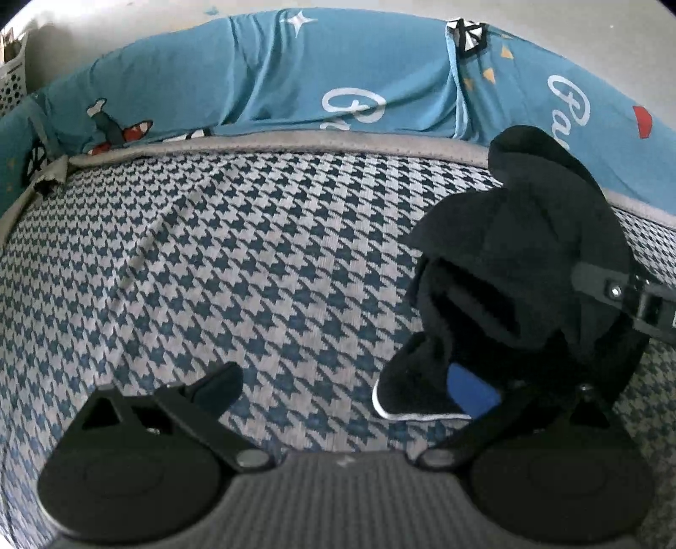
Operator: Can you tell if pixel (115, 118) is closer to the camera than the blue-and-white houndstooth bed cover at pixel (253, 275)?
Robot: no
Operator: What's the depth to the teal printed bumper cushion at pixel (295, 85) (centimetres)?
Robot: roughly 32cm
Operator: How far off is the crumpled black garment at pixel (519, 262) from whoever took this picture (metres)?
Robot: roughly 0.14m
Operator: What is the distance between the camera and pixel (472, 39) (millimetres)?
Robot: roughly 266mm
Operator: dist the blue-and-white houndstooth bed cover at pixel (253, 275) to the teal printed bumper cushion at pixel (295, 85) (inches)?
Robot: roughly 10in
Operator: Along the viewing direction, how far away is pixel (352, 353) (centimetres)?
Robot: roughly 21cm
